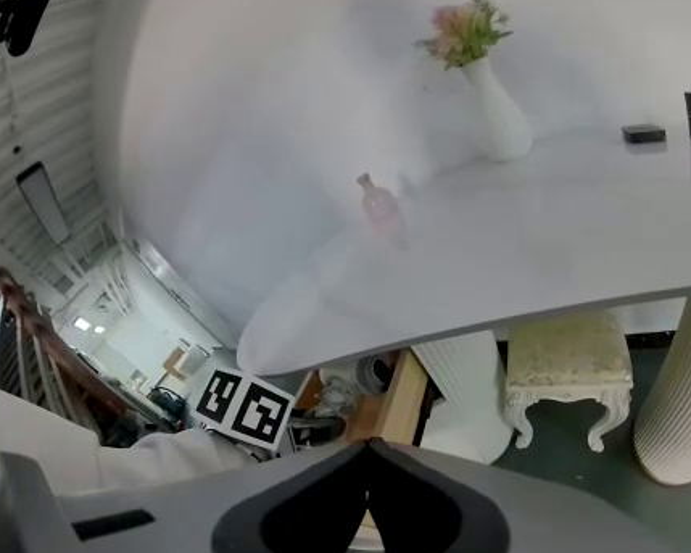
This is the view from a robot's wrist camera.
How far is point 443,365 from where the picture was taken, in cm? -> 36.2 centimeters
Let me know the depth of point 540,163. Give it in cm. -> 32.7 centimeters
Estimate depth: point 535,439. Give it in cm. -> 52.1 centimeters
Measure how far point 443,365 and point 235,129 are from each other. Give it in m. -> 1.030 meters
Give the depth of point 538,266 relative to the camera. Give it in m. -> 0.166 meters
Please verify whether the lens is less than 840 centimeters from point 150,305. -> yes
